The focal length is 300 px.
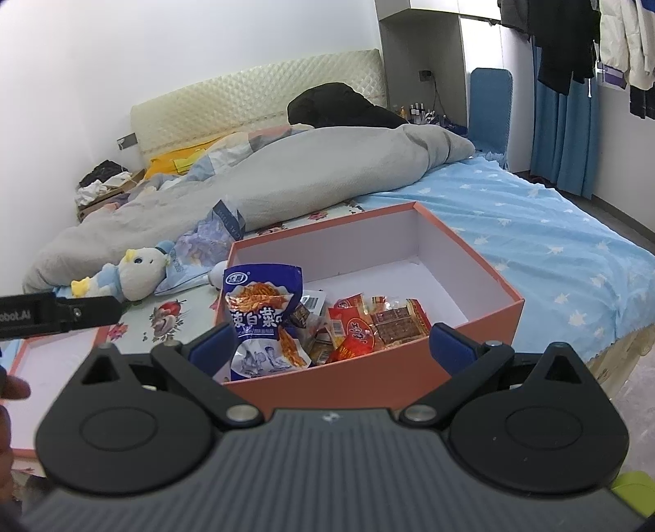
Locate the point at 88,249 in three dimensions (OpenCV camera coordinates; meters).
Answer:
(-0.726, -0.013, 0.691)

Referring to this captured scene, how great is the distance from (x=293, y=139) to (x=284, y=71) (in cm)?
114.1

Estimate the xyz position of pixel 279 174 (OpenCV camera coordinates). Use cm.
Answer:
(-16.2, -24.2, 89.6)

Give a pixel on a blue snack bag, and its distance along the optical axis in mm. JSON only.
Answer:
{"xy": [262, 315], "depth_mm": 367}

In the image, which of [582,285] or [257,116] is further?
[257,116]

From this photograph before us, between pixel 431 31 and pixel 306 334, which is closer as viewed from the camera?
pixel 306 334

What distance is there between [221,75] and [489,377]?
228.1cm

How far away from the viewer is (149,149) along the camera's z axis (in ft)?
5.944

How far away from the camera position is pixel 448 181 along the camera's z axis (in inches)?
35.50

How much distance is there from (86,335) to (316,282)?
54.2 centimetres

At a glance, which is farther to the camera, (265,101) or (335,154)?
(265,101)

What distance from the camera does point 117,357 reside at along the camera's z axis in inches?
2.69

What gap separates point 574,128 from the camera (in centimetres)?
153.5

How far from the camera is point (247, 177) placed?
93.3 cm

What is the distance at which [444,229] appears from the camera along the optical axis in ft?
1.460

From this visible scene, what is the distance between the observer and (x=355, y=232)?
1.787ft

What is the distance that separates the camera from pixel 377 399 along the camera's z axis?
29.0 cm

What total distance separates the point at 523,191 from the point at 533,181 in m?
1.790
